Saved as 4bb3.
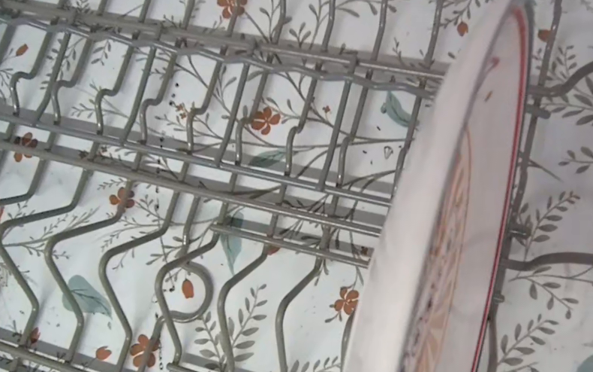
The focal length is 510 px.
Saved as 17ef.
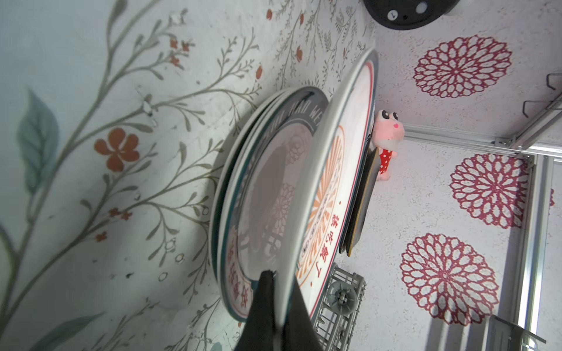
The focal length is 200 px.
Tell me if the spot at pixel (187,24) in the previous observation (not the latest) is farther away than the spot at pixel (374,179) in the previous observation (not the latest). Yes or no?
Yes

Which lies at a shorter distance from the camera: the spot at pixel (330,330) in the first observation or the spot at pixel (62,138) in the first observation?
The spot at pixel (330,330) in the first observation is in front.

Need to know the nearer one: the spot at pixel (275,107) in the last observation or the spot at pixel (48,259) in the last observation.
Going with the spot at pixel (48,259) in the last observation.

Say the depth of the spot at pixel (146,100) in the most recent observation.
87mm.

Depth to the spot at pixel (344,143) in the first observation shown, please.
Estimated at 270mm.

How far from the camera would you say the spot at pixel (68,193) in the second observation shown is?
The camera is 73mm from the spot at pixel (68,193) in the second observation shown.

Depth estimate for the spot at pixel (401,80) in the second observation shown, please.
Maybe 544mm.

